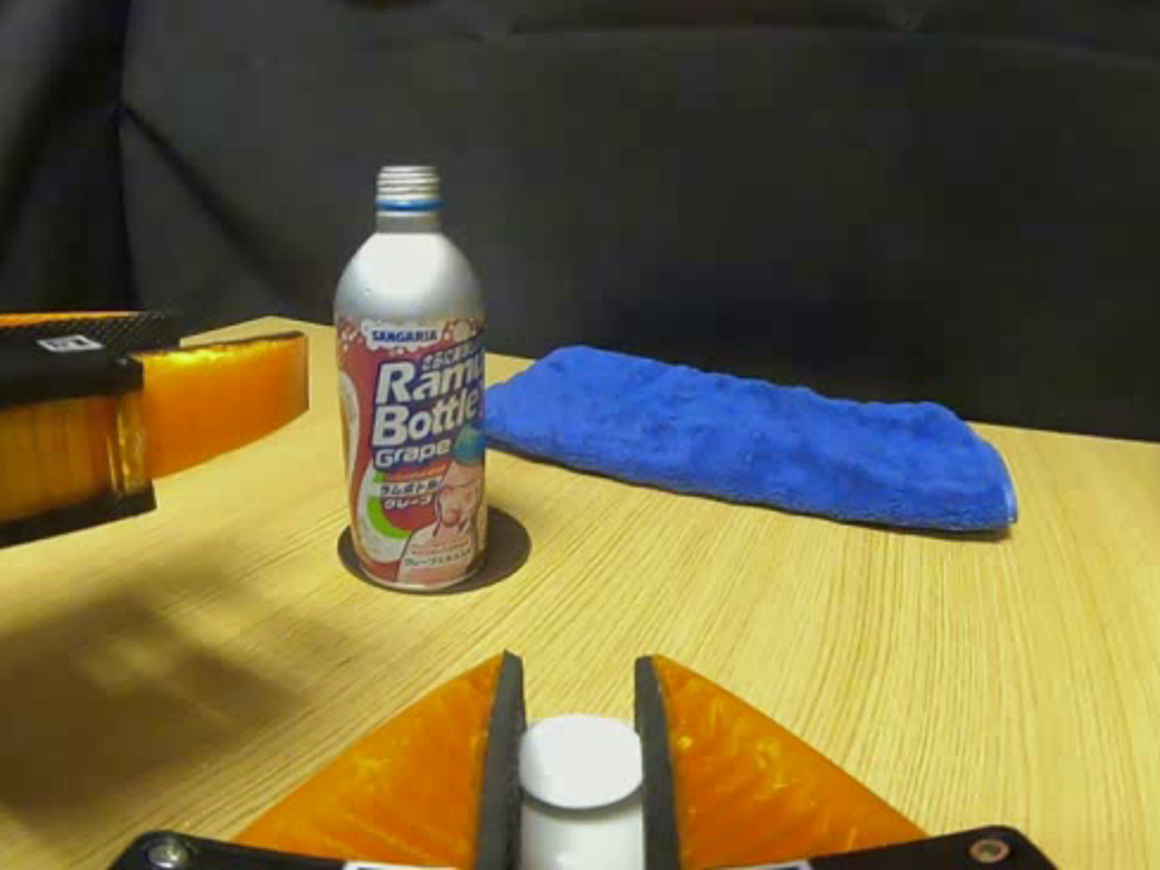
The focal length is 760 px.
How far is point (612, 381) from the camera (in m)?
0.544
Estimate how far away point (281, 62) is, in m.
0.664
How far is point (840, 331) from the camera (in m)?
0.509
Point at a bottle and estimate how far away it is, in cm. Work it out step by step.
Location: (410, 314)
Opposite edges: (341, 379), (481, 378)
Apparent size = sqrt((481 - 341)^2 + (379 - 378)^2) = 140 px
Physical size ≈ 5.6 cm
Depth = focal length * physical size / apparent size = 760 * 5.6 / 140 = 30.4 cm
